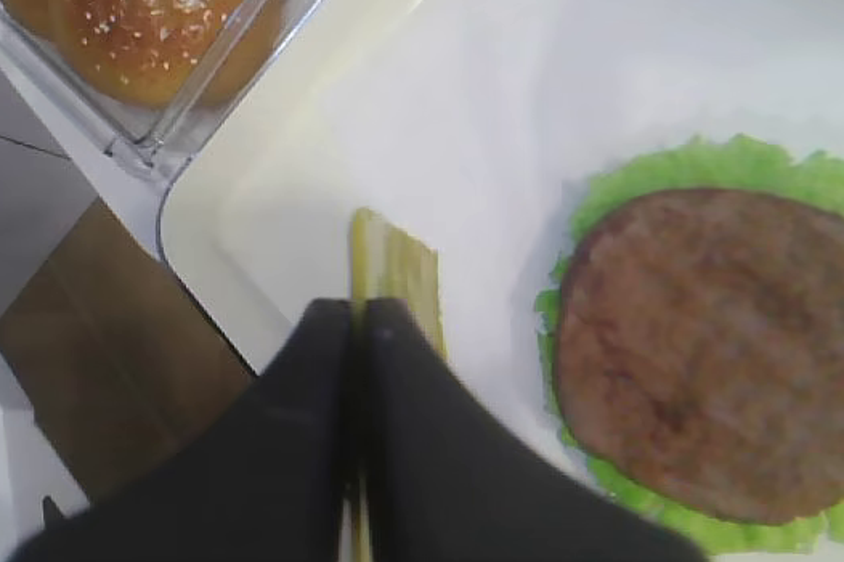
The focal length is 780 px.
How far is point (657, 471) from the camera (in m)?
0.21
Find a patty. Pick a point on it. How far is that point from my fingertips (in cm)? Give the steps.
Where the fingertips would meet: pixel (357, 357), depth ≈ 12.2 cm
Patty: pixel (711, 370), depth ≈ 21.0 cm
Ahead = object depth - fingertip depth = 21.0 - 12.2 = 8.8 cm
Right of the fingertips ≈ 9.4 cm
Down from the fingertips ≈ 2.1 cm
Total distance = √(ahead² + right² + down²) = √(8.8² + 9.4² + 2.1²) = 13.0 cm
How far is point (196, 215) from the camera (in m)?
0.33
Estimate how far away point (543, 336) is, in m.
0.25
